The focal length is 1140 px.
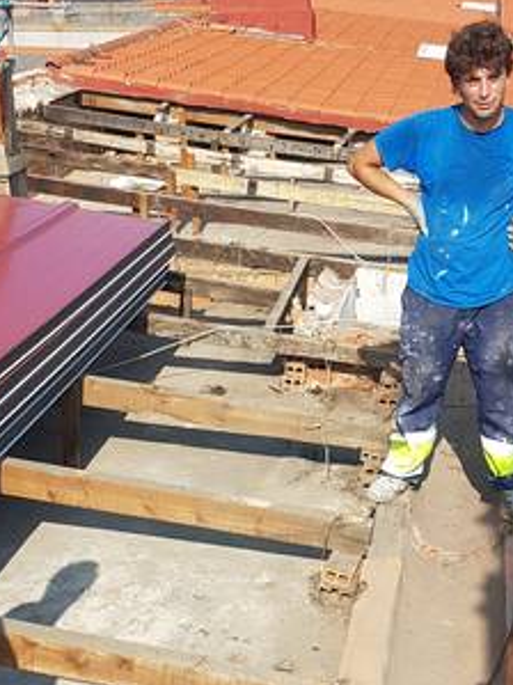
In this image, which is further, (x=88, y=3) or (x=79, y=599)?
(x=88, y=3)

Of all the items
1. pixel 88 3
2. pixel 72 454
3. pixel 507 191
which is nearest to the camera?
pixel 507 191

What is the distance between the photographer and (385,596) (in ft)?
14.7

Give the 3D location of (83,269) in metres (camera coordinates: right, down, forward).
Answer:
(-0.98, -0.41, 6.44)

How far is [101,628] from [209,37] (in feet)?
41.0

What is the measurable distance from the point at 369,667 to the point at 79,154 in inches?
320

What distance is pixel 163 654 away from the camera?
148 inches

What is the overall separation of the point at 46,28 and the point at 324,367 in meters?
29.4

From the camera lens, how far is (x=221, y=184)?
1040 centimetres

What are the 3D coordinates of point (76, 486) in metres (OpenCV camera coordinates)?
(-0.80, 0.64, 4.97)

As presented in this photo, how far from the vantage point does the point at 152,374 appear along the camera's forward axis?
7417 mm

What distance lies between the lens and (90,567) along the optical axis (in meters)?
5.38

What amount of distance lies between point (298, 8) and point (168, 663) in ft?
47.4

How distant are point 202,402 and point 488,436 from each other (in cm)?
143

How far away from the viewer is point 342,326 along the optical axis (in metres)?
7.23

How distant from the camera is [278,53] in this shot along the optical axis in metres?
15.1

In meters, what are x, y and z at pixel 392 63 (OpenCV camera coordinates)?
(1.70, -3.48, 14.67)

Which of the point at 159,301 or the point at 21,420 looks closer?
the point at 21,420

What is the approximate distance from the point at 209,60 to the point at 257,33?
2.83 m

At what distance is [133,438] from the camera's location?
6.82 m

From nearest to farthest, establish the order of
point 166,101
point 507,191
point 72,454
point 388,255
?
point 507,191
point 72,454
point 388,255
point 166,101

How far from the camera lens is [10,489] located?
5.04m

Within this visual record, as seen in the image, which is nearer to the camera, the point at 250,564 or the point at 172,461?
the point at 250,564
